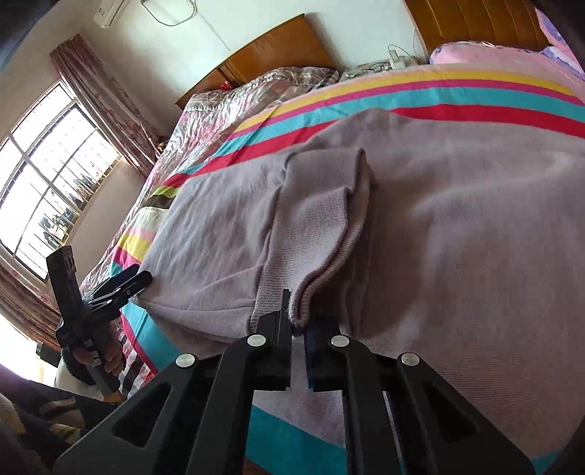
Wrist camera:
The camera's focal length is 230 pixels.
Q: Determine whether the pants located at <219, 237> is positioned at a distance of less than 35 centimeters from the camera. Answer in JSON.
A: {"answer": true}
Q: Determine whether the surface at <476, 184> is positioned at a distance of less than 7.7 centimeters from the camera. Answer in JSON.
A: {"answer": false}
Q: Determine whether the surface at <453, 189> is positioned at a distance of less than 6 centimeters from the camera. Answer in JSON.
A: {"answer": false}
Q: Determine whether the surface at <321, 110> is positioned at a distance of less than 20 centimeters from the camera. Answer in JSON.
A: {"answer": false}
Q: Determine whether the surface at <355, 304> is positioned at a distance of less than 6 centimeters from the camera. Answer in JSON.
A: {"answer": false}
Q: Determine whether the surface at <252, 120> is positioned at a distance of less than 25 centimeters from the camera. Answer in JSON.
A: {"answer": false}
